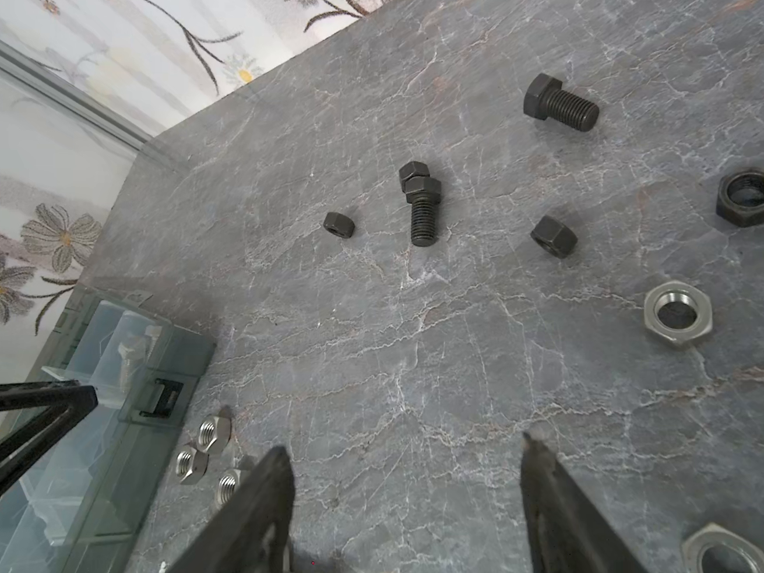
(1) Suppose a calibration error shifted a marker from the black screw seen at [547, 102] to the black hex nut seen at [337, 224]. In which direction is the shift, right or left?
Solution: left
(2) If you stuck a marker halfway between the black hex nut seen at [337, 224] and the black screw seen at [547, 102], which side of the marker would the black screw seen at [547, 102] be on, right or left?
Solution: right
